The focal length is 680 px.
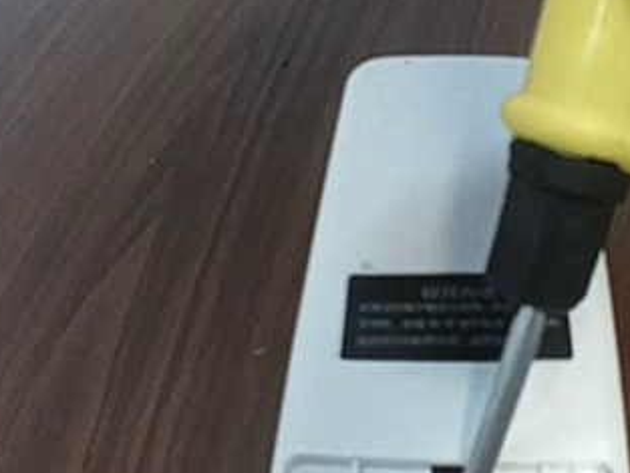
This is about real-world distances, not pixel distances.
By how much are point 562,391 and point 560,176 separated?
0.04 meters

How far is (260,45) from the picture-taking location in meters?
0.25

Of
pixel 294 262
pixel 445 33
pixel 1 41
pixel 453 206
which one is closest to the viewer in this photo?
pixel 453 206

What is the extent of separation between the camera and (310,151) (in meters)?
0.20

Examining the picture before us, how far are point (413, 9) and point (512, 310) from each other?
15.8 cm

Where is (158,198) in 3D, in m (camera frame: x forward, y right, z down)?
(0.216, -0.051, -0.012)

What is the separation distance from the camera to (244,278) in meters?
0.18

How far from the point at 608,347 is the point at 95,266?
15.9 cm

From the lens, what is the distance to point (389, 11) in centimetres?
23.7

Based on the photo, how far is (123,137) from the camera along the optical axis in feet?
0.81

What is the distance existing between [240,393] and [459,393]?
0.07m

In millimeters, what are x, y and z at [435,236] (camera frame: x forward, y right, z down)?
(117, 21, 0)

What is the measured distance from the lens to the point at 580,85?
0.212 feet

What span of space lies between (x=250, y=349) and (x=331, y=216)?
5.4 cm

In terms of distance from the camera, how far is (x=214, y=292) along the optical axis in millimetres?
181

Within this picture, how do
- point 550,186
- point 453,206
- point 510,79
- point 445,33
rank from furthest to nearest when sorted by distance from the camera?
point 445,33
point 510,79
point 453,206
point 550,186

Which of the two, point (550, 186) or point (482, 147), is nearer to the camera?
point (550, 186)

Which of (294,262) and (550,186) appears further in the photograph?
(294,262)

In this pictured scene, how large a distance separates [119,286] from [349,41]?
0.11 metres

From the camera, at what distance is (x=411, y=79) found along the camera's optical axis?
0.15 m

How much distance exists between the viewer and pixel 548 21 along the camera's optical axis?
6.8 centimetres

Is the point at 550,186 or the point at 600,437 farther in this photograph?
the point at 600,437

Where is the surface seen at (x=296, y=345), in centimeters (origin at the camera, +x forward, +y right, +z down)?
(11.0, -0.3, 1.8)
